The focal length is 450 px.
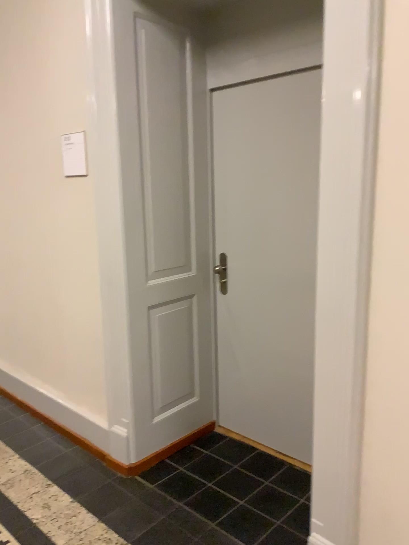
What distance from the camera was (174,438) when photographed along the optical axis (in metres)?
2.57

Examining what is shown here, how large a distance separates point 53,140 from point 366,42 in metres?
1.77

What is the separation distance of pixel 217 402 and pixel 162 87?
1832 millimetres

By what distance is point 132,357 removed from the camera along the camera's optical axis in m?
2.29

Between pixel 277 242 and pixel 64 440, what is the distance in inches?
66.4

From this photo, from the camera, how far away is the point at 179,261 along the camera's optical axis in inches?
97.2

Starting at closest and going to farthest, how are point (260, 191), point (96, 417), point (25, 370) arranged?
1. point (260, 191)
2. point (96, 417)
3. point (25, 370)

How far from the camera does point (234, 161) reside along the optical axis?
244 centimetres

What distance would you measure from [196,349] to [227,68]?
60.7 inches

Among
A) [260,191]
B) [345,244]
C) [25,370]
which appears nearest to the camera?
[345,244]

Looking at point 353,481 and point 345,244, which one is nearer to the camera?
point 345,244

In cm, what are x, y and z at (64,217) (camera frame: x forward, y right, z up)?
(250, -77, 27)

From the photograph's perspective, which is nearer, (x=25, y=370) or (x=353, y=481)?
(x=353, y=481)

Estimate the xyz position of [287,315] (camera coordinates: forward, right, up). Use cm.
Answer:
(235, 44, -25)

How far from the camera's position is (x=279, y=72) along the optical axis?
7.06ft

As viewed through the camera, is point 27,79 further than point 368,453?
Yes

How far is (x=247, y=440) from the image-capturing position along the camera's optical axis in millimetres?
2619

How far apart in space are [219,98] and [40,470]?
2.18 metres

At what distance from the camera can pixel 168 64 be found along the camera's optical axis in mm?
2271

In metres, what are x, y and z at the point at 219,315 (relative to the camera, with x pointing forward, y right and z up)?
(2.68, 0.09, -0.29)

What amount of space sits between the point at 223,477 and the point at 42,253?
5.34 ft

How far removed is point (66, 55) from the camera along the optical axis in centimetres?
228

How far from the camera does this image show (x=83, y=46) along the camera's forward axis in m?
2.17
